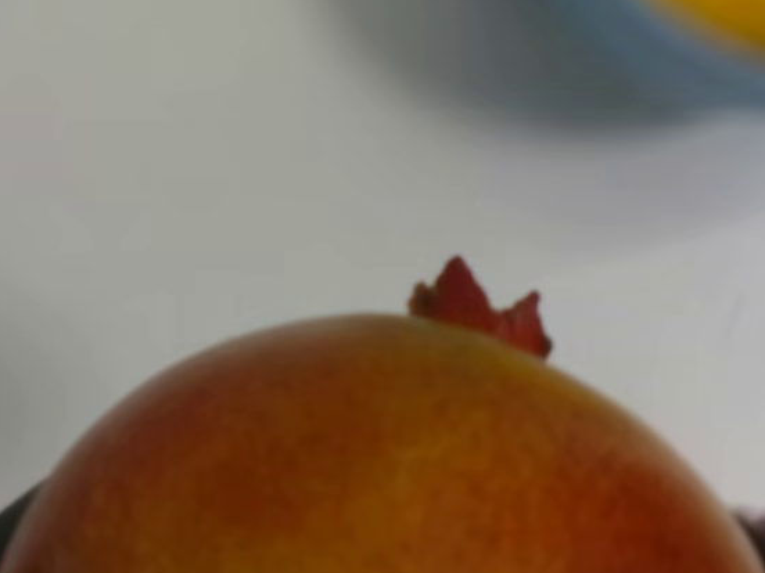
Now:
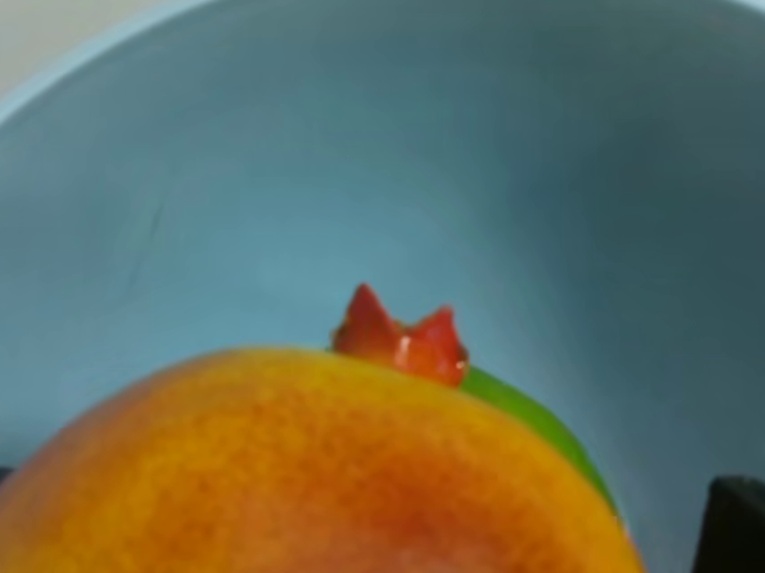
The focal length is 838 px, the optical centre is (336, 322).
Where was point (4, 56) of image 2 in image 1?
out of view
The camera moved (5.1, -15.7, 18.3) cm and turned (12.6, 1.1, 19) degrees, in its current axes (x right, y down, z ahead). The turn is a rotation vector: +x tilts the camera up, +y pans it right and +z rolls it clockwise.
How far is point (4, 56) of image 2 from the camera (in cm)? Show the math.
In image 1: out of view, so can't triangulate
Depth ≈ 18.4 cm
